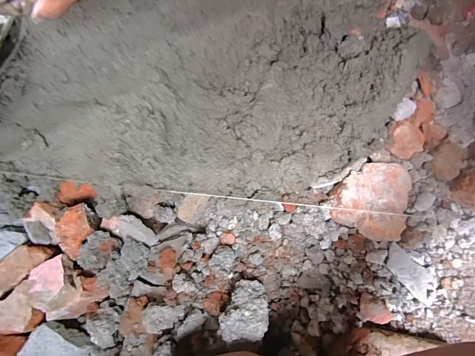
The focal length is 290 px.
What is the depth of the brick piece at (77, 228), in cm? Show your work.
Edges: (88, 207), (61, 249)
Real size ≈ 6.0 cm
Size in the image = √((88 - 61)² + (249 - 207)²) = 50 px
Distance = focal length · real size / size in the image = 290 · 6.0 / 50 = 34.8 cm
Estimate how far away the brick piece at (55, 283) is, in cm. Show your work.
Edges: (55, 256), (55, 309)
Real size ≈ 5.8 cm
Size in the image = 309 - 256 = 53 px
Distance = focal length · real size / size in the image = 290 · 5.8 / 53 = 31.7 cm
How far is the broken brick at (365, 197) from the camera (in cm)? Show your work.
Edges: (330, 201), (408, 201)
Real size ≈ 9.5 cm
Size in the image = 408 - 330 = 78 px
Distance = focal length · real size / size in the image = 290 · 9.5 / 78 = 35.3 cm
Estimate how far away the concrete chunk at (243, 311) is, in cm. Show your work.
Edges: (242, 279), (242, 341)
Real size ≈ 6.6 cm
Size in the image = 341 - 279 = 62 px
Distance = focal length · real size / size in the image = 290 · 6.6 / 62 = 30.9 cm
